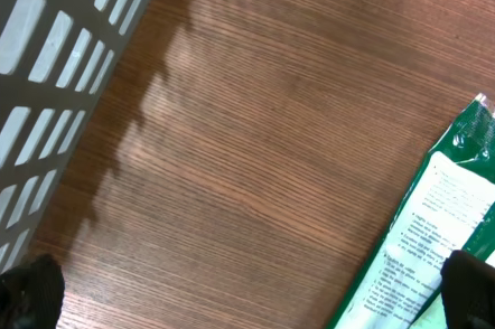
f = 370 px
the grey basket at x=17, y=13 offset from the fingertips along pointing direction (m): 0.039
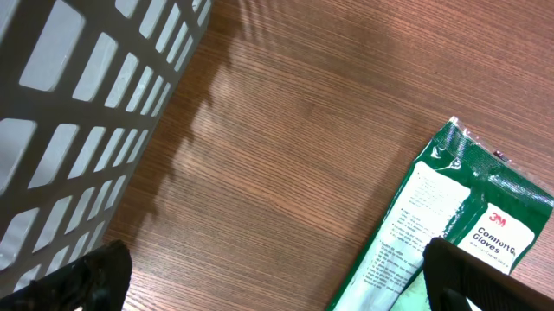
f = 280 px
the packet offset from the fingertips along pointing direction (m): 0.133
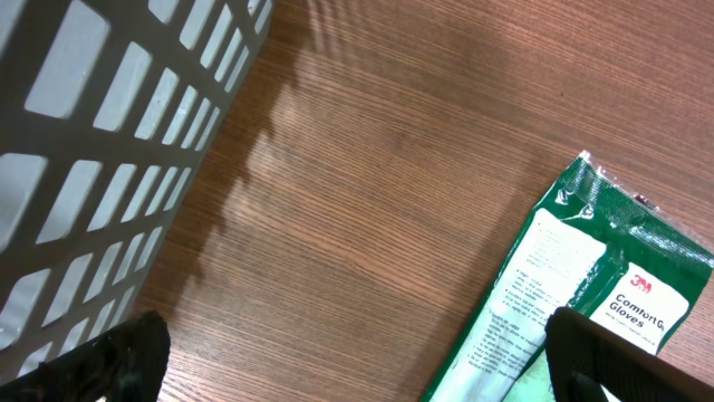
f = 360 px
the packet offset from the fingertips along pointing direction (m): 0.132
